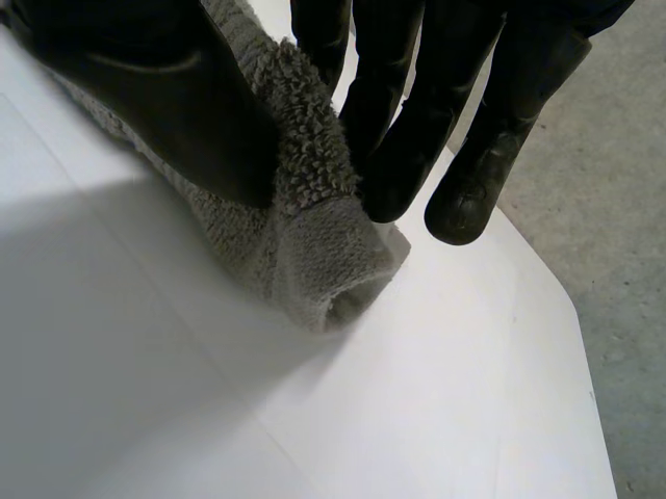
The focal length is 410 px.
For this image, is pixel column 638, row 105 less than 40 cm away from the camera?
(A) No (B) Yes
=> (A) No
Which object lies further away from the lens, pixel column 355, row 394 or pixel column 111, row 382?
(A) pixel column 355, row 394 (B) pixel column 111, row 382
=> (A) pixel column 355, row 394
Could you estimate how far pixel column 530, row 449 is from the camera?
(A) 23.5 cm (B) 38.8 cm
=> (A) 23.5 cm
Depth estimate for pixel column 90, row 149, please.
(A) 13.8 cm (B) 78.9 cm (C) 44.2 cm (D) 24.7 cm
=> (A) 13.8 cm
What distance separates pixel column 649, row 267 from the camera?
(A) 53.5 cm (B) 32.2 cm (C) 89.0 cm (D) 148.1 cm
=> (A) 53.5 cm
